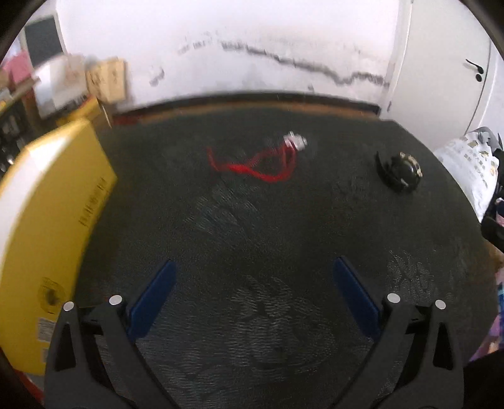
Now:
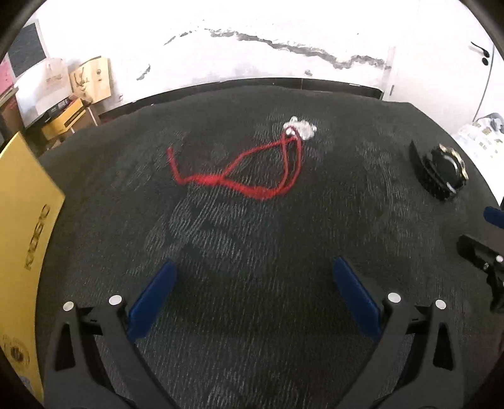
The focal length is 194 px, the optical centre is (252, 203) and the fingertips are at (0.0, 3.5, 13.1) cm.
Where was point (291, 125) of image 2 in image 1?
[288, 138]
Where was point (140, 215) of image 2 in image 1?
[176, 200]
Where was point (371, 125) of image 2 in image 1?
[350, 139]
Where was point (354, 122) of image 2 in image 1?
[337, 136]
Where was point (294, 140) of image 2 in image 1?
[291, 150]
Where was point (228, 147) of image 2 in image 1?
[246, 151]
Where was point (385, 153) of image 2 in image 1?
[356, 160]
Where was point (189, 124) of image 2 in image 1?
[205, 131]
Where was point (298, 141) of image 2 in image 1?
[294, 151]
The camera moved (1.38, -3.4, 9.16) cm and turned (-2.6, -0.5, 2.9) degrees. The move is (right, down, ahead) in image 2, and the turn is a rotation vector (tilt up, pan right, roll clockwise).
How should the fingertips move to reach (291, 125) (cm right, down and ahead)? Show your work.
In image 1: (288, 138)
Lens distortion: small
Without the rotation = (288, 138) rotated by (2.6, 0.5, -2.9) degrees = (287, 126)
Disparity in x = 287 - 291 = -4 px, too small to triangulate
Estimated depth ~ 19.3 cm
Right of the camera ~ 4.1 cm
Down from the camera ~ -8.4 cm
Offset = (right, down, depth) - fingertips = (4.1, -8.4, 19.3) - (0.0, 3.5, 13.1) = (4.1, -11.9, 6.2) cm
If I closed now, would that point be between the fingertips? no
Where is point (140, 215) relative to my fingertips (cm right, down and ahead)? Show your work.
In image 1: (176, 200)
Lens distortion: too large to triangulate
Estimated depth ~ 13.9 cm
Right of the camera ~ -9.0 cm
Down from the camera ~ 0.9 cm
Offset = (right, down, depth) - fingertips = (-9.0, 0.9, 13.9) - (0.0, 3.5, 13.1) = (-9.0, -2.6, 0.8) cm
If I closed now, would that point be between the fingertips? no
